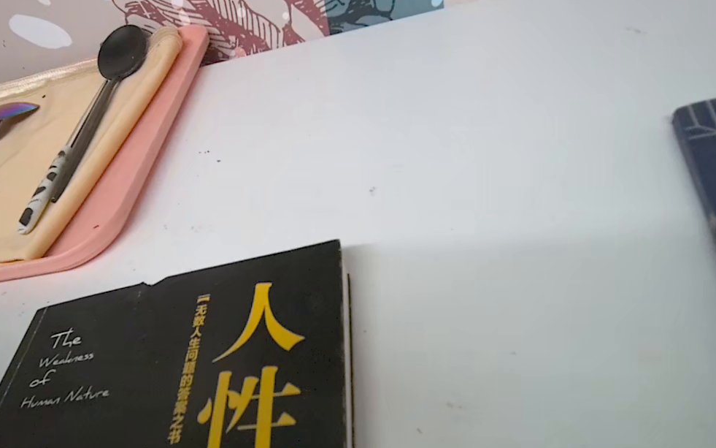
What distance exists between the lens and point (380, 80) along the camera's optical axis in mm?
349

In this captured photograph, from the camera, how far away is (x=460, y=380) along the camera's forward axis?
173mm

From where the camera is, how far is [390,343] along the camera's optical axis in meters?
0.188

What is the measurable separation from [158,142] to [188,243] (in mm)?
108

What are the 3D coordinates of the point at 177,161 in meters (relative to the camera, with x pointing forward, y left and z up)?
(0.320, 0.123, 0.039)

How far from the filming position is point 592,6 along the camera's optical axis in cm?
35.4

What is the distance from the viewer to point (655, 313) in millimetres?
181

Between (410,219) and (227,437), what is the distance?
126mm

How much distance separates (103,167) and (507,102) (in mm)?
247

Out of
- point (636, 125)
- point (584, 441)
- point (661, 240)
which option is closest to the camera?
point (584, 441)

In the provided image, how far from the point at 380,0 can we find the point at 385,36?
3.3 centimetres

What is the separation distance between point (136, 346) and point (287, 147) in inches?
6.29

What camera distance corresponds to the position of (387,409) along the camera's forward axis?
168mm

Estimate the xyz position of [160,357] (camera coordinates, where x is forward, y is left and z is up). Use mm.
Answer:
(178, 78, -49)

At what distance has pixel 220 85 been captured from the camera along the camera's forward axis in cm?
39.5

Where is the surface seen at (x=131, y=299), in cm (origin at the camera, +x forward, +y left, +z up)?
(20.6, 10.4, -3.2)

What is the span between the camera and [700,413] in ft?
0.516

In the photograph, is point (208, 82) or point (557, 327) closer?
point (557, 327)

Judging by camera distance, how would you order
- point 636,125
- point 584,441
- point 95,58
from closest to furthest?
point 584,441, point 636,125, point 95,58

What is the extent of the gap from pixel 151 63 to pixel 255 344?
0.967 feet

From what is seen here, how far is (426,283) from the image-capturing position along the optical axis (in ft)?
0.676

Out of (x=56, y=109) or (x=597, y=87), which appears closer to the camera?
(x=597, y=87)
